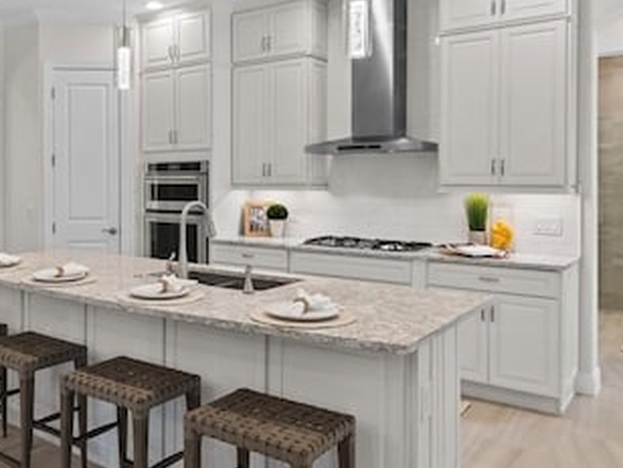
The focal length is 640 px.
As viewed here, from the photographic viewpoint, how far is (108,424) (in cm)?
294

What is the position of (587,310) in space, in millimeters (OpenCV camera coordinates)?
(1653, 457, 4459)

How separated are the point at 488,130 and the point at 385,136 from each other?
27.2 inches

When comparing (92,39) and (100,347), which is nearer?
(100,347)

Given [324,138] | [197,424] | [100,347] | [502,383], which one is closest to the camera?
[197,424]

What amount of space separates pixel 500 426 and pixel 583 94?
6.66 feet

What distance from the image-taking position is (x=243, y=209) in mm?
5566

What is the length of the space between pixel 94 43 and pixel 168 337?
12.5 feet

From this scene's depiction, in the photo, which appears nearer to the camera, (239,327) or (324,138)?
(239,327)

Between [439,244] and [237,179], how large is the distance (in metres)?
1.65

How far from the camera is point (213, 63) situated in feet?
17.0

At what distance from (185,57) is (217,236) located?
1.55 metres

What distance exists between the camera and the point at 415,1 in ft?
15.9

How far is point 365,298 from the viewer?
2.63 m

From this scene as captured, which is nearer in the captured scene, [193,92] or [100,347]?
[100,347]

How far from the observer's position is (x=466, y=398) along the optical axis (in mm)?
4350

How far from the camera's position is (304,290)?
2657 millimetres

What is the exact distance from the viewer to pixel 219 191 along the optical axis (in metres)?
5.31

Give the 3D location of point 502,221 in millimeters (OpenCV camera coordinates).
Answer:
(1234, -98, 4663)

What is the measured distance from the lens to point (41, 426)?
2818 millimetres

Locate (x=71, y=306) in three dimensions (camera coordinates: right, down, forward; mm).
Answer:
(-1182, 363, 3042)

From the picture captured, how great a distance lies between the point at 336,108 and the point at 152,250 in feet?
6.56

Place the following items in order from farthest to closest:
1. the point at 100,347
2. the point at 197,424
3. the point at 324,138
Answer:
the point at 324,138 > the point at 100,347 > the point at 197,424
